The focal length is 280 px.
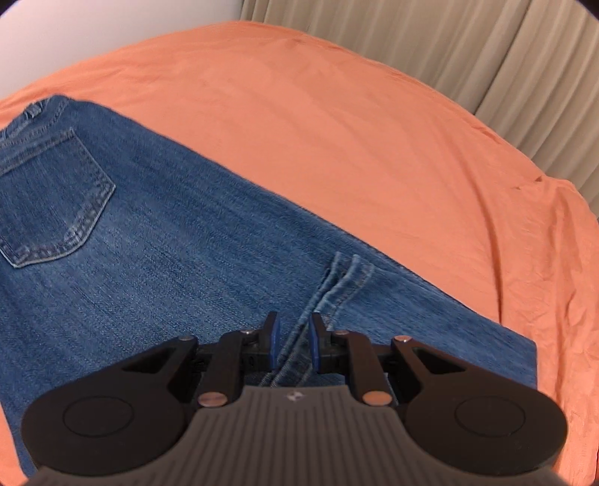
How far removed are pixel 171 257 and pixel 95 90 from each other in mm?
316

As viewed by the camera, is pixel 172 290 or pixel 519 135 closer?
pixel 172 290

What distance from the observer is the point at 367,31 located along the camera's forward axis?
935mm

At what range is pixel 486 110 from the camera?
0.957 metres

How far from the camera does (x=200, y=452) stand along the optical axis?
3.9 centimetres

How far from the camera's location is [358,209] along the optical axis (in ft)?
0.854

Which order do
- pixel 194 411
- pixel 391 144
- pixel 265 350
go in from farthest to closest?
pixel 391 144 → pixel 265 350 → pixel 194 411

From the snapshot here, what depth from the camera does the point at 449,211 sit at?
0.307 metres

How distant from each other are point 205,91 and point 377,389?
39.1cm

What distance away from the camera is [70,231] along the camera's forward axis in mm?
153

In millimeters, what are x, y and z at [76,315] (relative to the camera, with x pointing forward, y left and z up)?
(126, 140, -39)

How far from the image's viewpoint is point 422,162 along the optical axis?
0.357 meters

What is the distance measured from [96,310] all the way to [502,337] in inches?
12.67

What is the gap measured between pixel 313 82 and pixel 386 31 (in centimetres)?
91.0

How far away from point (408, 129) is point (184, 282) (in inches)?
16.53

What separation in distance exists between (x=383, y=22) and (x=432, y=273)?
48.60 inches

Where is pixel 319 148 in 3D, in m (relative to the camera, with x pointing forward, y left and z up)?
(0.300, -0.019, 0.119)

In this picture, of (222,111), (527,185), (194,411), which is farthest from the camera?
(527,185)

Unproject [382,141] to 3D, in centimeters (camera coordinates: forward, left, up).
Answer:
(35.5, -11.1, 15.5)

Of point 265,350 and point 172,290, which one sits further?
point 172,290

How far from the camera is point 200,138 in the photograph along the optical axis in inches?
10.16

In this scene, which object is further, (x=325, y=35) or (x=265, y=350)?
(x=325, y=35)

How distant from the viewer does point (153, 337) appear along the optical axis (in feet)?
0.452
